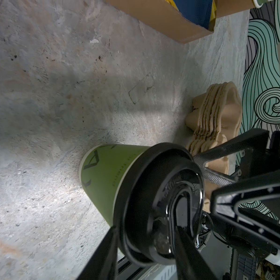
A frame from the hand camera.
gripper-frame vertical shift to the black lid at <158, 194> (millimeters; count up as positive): +20
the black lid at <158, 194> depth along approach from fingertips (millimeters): 10
